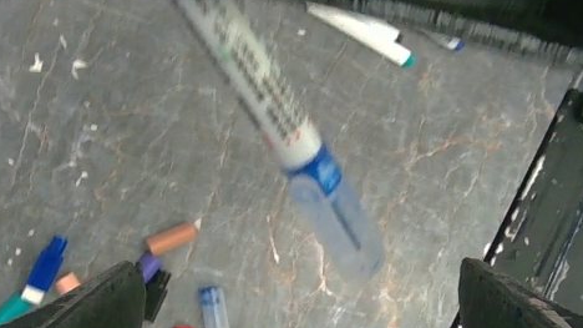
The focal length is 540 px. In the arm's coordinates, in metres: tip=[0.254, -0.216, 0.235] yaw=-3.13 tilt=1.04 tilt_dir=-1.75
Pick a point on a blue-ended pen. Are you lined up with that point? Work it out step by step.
Blue-ended pen: pixel (39, 271)
Where the gripper would land if lowered straight down: (200, 273)
Offset right in the image ≈ -0.097 m
Offset up in the image ≈ 0.002 m
Image right, in the arm's axes = (cos(yaw), sin(yaw)) = (cos(-3.13), sin(-3.13)) = (-1.000, -0.012)
Image up, in the arm's axes = (-sin(yaw), cos(yaw)) = (0.012, -1.000)
Move = offset right · image right + offset up · image up = -0.097 · (-1.000, -0.012) + 0.002 · (0.012, -1.000) = (0.097, -0.001) m
New position = tip + move = (0.254, -0.216) + (0.097, -0.001) = (0.351, -0.217) m
Length of the move = √(0.097² + (-0.001)²) = 0.097 m
Lined up (within 0.02 m)? 0.097 ≥ 0.02, so no
